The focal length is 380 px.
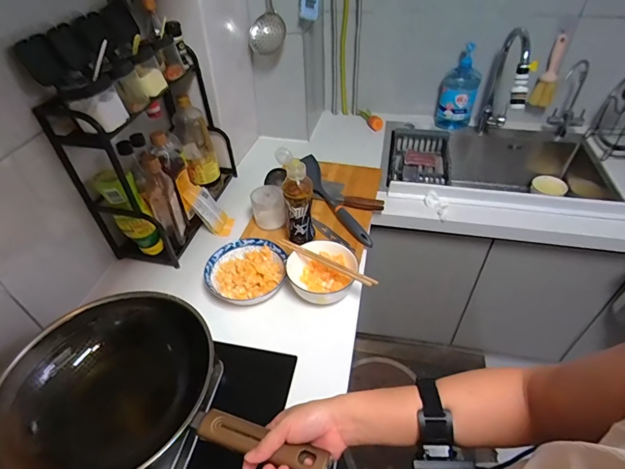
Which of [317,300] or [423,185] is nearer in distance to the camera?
[317,300]

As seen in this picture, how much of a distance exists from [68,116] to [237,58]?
21.72 inches

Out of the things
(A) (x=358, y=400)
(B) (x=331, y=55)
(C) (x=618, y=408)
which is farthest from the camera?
(B) (x=331, y=55)

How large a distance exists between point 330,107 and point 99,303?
1072mm

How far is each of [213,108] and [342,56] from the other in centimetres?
55.1

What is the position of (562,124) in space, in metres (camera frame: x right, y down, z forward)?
(0.828, -0.365, 1.251)

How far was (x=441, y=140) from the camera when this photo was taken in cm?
132.2

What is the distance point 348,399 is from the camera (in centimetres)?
43.2

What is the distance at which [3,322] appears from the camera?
0.69m

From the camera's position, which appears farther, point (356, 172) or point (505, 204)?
point (356, 172)

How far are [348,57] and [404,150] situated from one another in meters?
0.38

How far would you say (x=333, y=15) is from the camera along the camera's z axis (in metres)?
1.22

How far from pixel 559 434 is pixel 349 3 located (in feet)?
4.08

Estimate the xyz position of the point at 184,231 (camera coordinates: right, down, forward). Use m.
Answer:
(-0.314, -0.007, 0.924)

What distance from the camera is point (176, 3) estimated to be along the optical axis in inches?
33.36

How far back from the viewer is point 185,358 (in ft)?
1.96

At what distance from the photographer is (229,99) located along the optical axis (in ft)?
3.86

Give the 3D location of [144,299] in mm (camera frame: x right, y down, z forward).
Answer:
(-286, 110, 642)

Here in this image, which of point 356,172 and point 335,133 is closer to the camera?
point 356,172

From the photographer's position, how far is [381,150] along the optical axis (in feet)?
4.33

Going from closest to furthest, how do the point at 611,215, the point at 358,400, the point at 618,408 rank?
the point at 618,408
the point at 358,400
the point at 611,215

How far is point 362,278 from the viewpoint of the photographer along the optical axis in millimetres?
755

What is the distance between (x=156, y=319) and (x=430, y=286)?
0.94m
